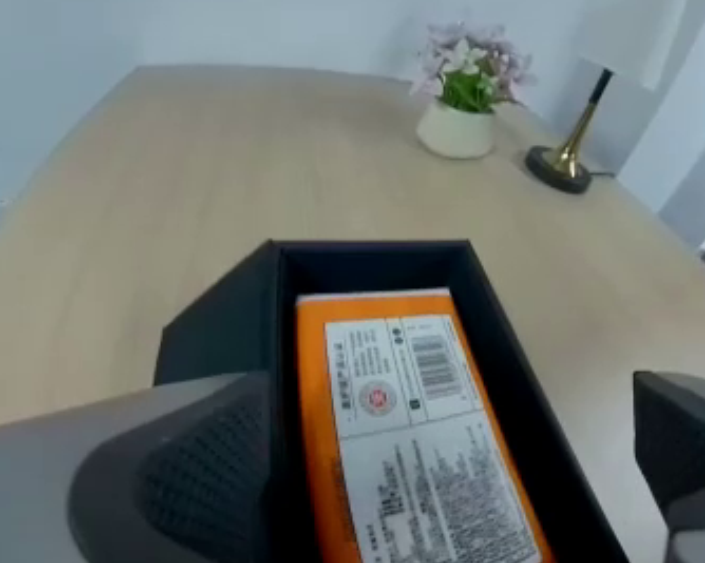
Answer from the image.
> Which is the more distant of the point at (x=218, y=464) and the pack located at (x=408, y=469)?
pack located at (x=408, y=469)
> How much extra depth does the point at (x=579, y=112) have over the container wall located at (x=545, y=414) in cm? Leave out the unit.
66.7
> Given 8.4 centimeters, is the point at (x=313, y=353) nearer the camera than that? Return a boolean.
false
